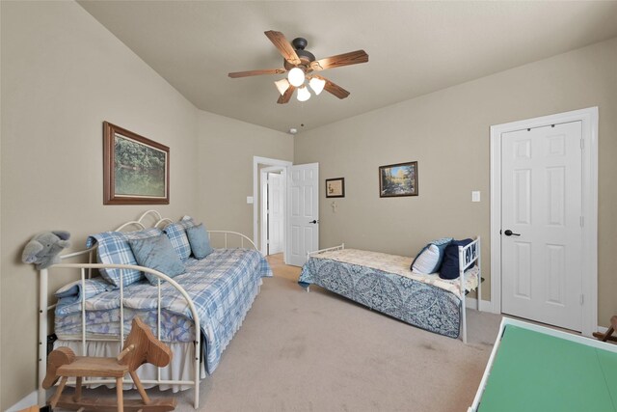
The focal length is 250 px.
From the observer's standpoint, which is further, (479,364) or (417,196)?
(417,196)

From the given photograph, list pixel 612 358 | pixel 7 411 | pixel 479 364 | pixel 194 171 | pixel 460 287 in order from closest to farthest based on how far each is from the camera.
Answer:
pixel 612 358 → pixel 7 411 → pixel 479 364 → pixel 460 287 → pixel 194 171

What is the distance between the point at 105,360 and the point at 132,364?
0.17 m

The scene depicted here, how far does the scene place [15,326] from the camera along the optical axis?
1.37 meters

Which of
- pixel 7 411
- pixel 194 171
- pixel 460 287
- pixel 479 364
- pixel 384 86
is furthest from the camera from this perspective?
pixel 194 171

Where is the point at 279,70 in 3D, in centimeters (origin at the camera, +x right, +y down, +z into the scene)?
(-24, -111, 204)

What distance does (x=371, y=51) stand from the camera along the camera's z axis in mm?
2266

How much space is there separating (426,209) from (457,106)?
1.26 metres

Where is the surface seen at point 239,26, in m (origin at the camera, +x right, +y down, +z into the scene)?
(-0.54, -1.40, 1.94)

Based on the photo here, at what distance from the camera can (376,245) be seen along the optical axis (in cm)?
367

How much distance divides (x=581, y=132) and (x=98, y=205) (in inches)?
164

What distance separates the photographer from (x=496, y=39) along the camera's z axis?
6.87 ft

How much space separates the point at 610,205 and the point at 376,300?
2169mm

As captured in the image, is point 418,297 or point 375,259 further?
point 375,259

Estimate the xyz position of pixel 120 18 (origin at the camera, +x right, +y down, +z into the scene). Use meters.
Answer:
(-1.42, -1.42, 1.88)

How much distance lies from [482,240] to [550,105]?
1443mm

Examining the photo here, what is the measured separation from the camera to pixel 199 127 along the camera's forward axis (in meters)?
3.66

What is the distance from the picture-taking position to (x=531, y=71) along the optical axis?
245cm

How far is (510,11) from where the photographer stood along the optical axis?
1791 mm

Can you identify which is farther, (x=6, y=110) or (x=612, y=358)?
(x=6, y=110)

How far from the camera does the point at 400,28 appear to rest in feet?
6.48

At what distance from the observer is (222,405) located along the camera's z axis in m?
1.47

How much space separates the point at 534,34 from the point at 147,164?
3665 millimetres
